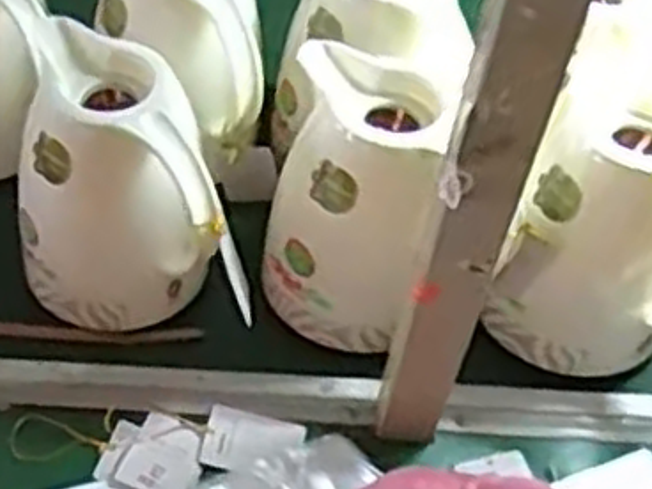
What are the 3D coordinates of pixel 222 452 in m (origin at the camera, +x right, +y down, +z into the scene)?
(-0.078, 0.155, 0.830)

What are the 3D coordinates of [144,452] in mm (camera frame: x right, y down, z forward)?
(-134, 154, 814)

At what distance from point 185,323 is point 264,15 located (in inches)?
11.13

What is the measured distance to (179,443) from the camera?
826 millimetres

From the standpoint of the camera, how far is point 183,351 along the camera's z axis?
898mm

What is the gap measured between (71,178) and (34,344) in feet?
0.559

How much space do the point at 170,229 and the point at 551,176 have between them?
273 millimetres

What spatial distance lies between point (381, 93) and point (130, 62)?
18.5 cm

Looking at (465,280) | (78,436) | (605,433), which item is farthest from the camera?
(605,433)

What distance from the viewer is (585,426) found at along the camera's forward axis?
3.059 ft

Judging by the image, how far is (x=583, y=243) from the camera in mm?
833

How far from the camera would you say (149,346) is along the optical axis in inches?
35.06

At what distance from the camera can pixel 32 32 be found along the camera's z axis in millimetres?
838

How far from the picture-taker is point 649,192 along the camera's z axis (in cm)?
79.9

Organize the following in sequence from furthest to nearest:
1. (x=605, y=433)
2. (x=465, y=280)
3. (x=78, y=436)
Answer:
(x=605, y=433), (x=78, y=436), (x=465, y=280)

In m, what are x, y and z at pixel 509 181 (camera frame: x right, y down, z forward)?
(0.099, -0.034, 0.647)

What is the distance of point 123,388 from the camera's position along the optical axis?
2.767 ft

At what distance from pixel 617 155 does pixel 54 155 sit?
39.1 cm

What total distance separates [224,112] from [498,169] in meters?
0.342

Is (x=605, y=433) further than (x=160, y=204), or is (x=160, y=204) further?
(x=605, y=433)

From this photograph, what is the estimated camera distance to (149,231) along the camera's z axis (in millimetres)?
826

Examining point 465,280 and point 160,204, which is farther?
point 160,204

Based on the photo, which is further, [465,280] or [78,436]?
[78,436]
